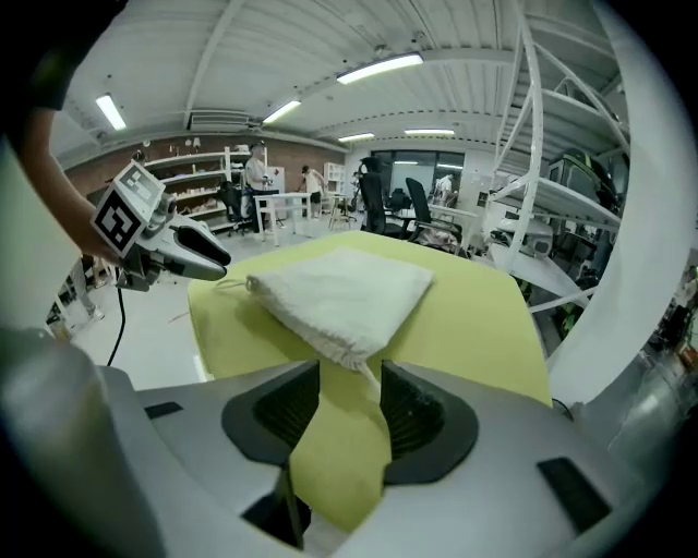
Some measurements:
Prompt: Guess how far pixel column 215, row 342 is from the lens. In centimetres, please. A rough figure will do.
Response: 17 centimetres

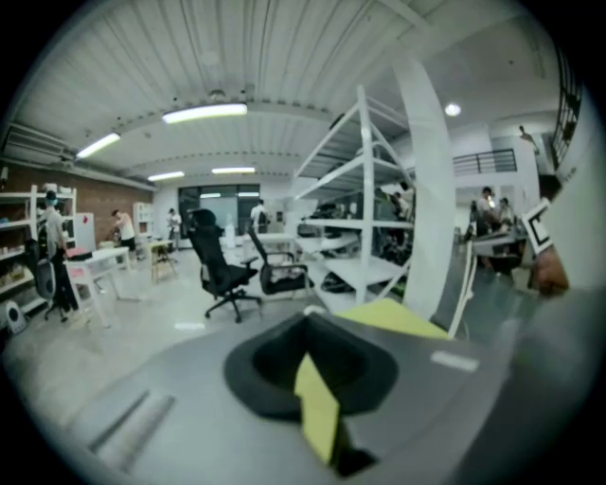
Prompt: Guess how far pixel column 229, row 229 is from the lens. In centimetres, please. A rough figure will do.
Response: 486 centimetres

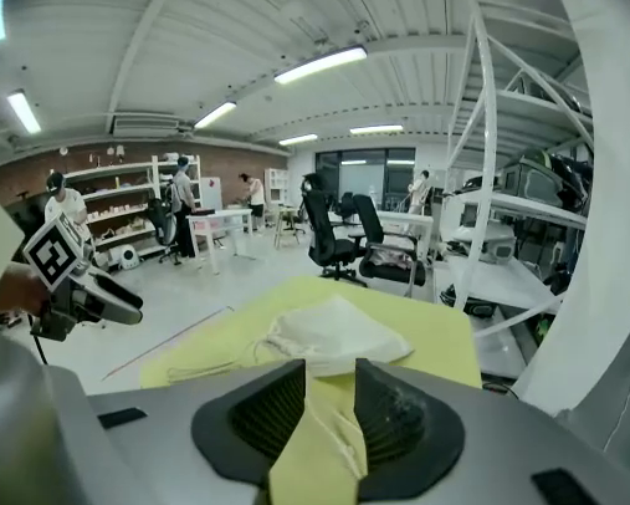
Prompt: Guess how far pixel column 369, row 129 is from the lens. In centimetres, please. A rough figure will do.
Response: 384 centimetres

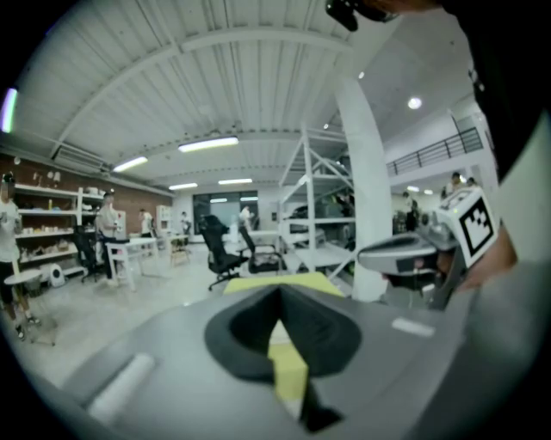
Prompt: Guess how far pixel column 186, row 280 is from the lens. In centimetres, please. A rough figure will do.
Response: 197 centimetres

